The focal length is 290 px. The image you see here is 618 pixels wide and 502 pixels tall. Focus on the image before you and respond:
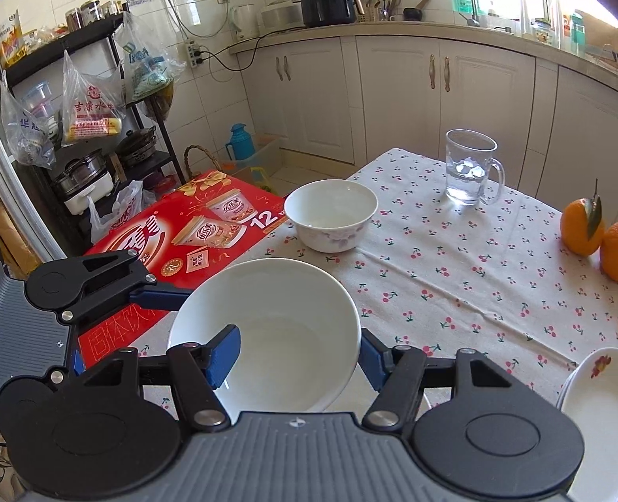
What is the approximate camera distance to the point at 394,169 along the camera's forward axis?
0.50 m

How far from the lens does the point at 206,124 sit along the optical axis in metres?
1.58

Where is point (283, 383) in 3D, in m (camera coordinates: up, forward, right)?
(-0.069, 0.144, -0.013)

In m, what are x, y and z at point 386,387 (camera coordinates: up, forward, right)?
(-0.037, 0.072, 0.021)

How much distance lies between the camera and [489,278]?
0.30 meters

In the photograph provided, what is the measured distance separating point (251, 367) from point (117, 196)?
1.04 meters

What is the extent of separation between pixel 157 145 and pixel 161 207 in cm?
106.0

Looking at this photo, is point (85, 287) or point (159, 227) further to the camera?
point (159, 227)

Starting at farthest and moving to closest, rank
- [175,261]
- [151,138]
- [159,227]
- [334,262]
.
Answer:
[151,138] > [159,227] > [175,261] > [334,262]

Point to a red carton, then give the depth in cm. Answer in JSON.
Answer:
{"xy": [181, 238], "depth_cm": 48.5}

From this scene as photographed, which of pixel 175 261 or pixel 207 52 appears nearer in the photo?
pixel 175 261

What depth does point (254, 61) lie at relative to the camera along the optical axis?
145.6 centimetres

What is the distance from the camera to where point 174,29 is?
1.14m

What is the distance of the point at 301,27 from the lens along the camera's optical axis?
117.5 centimetres

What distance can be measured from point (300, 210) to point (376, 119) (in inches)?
42.45

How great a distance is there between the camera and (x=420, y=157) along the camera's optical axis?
0.53 metres

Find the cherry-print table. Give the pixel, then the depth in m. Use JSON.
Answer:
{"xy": [445, 278], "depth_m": 0.311}

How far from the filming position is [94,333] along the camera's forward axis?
0.34 m

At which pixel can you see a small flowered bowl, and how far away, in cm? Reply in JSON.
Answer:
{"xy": [331, 215], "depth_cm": 39.4}

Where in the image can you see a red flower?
(601,366)

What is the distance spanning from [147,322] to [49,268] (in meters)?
0.24
